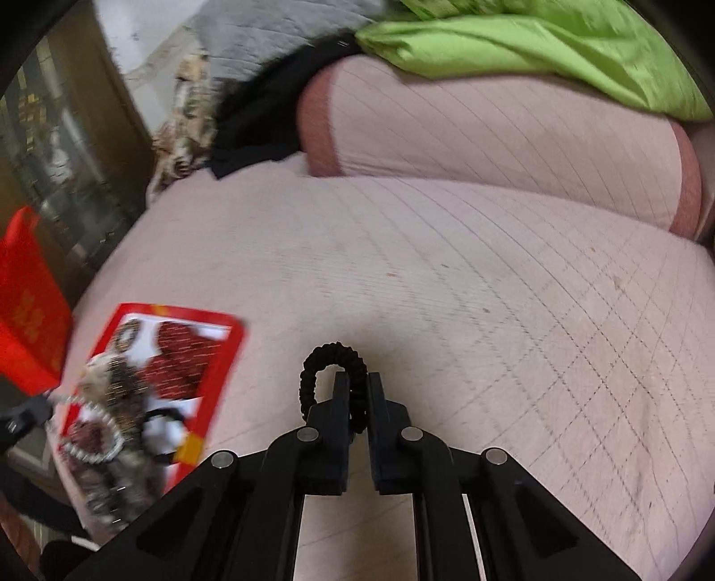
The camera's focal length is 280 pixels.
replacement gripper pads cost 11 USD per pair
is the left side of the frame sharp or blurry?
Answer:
The left side is blurry, including the items in the red-edged box.
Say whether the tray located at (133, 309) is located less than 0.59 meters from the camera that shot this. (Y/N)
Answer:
Y
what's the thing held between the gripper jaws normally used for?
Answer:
tying back hair
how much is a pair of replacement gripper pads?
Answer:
A pair of replacement gripper pads costs 11 USD.
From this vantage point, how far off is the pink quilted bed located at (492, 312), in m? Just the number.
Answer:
0.216
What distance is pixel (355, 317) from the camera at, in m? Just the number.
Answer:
0.246
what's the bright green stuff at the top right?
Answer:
a piece of green fabric
